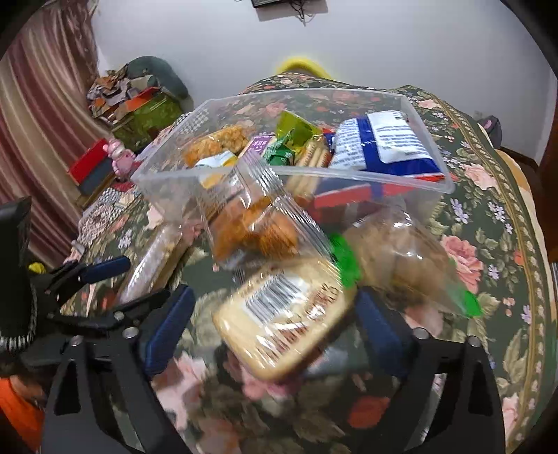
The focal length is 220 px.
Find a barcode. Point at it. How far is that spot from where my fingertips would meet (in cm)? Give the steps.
Where the fingertips would meet: at (274, 291), depth ≈ 12.9 cm
Barcode: at (275, 297), depth ≈ 11.3 cm
Ahead = object depth − fingertip depth = 11.3 − 12.9 = -1.6 cm
Right of the fingertips ≈ 0.0 cm
Down from the fingertips ≈ -0.1 cm
Straight-line distance = √(ahead² + right² + down²) = √((-1.6)² + 0.0² + (-0.1)²) = 1.6 cm
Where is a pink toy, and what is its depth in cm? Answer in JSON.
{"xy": [120, 156], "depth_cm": 79.5}
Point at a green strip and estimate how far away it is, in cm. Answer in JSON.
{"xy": [345, 260], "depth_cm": 11.1}
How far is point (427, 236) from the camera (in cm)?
10.0
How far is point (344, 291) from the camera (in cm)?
10.4
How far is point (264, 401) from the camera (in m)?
0.108
